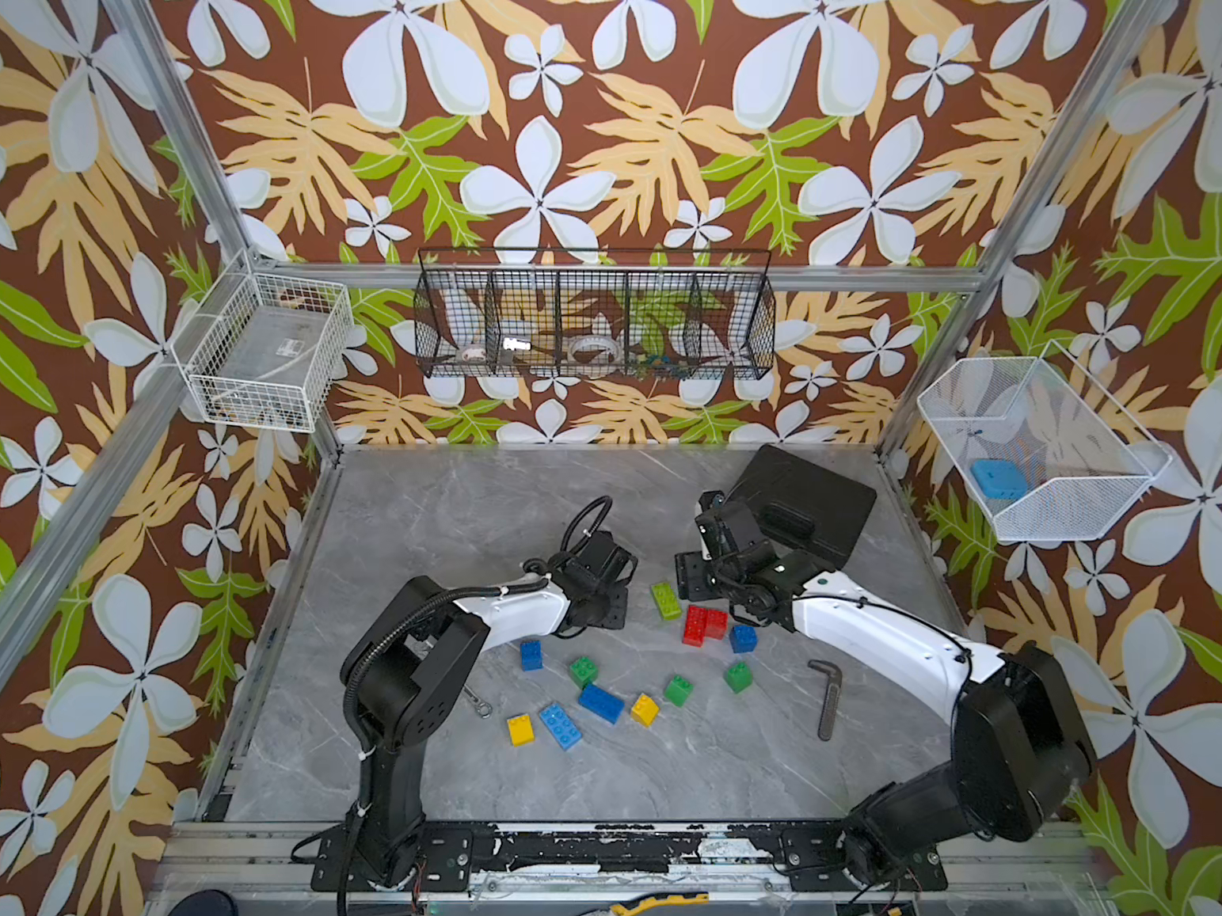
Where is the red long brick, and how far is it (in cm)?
(701, 625), 94.9 cm
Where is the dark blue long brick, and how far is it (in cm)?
(610, 706), 87.7 cm
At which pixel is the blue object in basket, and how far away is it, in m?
(999, 478), 0.823 m
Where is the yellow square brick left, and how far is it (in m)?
(521, 730), 0.847 m
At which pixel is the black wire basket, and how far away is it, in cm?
(637, 313), 97.8 cm
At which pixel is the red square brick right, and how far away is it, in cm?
(715, 622), 93.9 cm
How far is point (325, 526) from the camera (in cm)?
111.1
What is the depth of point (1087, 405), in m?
0.759
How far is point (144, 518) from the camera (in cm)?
72.9
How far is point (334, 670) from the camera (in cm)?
92.2
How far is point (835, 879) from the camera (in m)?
0.740
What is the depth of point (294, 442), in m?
1.129
